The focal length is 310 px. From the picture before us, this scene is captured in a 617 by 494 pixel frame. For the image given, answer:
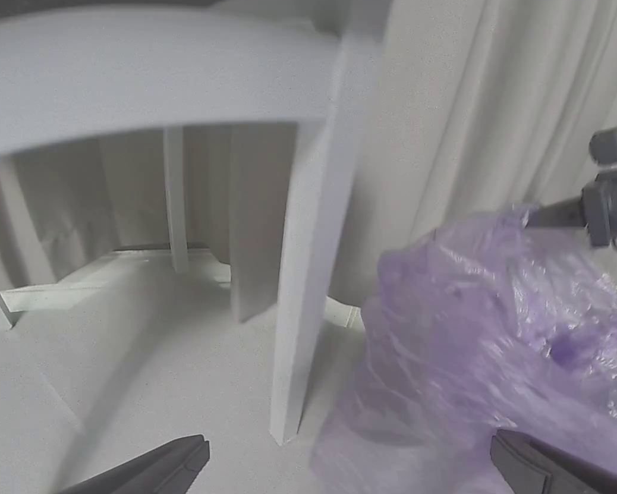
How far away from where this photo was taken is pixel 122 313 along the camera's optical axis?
1.540ft

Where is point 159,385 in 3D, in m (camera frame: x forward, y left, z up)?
(0.372, 0.208, -0.182)

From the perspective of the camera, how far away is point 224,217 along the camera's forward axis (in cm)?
51.3

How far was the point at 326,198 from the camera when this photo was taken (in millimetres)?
159

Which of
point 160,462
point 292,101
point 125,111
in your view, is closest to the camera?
point 160,462

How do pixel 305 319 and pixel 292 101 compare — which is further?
pixel 305 319

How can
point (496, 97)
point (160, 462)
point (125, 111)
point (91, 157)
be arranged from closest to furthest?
1. point (160, 462)
2. point (125, 111)
3. point (496, 97)
4. point (91, 157)

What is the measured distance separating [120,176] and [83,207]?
0.270 ft

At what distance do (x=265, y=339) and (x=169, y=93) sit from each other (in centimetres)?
41.7

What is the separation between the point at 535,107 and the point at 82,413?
75.8cm

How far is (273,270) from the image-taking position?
48.3 cm

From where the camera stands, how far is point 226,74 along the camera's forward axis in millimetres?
107

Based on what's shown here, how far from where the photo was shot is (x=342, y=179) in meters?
0.158

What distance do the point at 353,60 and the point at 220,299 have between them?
18.46 inches

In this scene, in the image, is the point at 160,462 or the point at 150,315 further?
the point at 150,315

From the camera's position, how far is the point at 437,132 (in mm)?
356

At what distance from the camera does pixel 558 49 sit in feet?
1.024

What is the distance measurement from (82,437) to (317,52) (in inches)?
17.87

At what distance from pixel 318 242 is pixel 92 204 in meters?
0.492

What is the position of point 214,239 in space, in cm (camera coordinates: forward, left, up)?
(56.0, 17.3, 1.5)

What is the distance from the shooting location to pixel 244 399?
371mm

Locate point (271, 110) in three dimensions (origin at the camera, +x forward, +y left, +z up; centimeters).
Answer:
(12.5, 1.6, 5.7)

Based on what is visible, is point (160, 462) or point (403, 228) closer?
point (160, 462)
